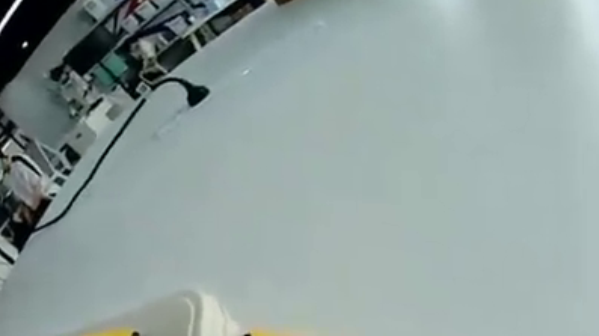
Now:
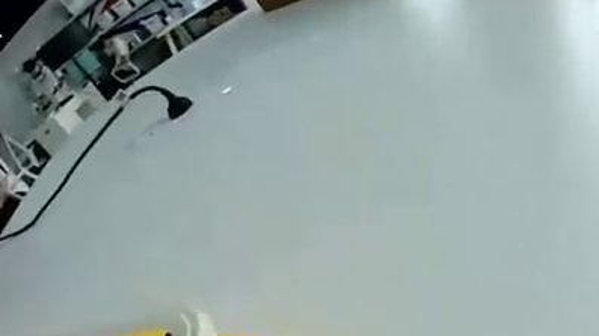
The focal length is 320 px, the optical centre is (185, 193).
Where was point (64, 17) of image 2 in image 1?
[88, 22]
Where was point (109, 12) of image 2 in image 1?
[133, 16]
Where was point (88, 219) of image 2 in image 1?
[114, 204]
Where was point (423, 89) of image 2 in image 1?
[413, 59]
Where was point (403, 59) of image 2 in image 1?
[398, 35]
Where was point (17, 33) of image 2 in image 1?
[43, 41]
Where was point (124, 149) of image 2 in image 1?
[149, 141]
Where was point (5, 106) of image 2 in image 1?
[35, 112]
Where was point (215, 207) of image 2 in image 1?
[225, 180]
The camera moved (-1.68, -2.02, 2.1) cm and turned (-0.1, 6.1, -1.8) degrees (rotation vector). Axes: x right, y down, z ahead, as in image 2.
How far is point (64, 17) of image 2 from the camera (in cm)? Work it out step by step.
Same point in image 1: (88, 22)
Lens distortion: too large to triangulate
Depth by eye ≈ 537.9 cm
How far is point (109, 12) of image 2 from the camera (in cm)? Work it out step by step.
Same point in image 1: (133, 16)
Lens distortion: too large to triangulate
Depth by eye ≈ 527.2 cm
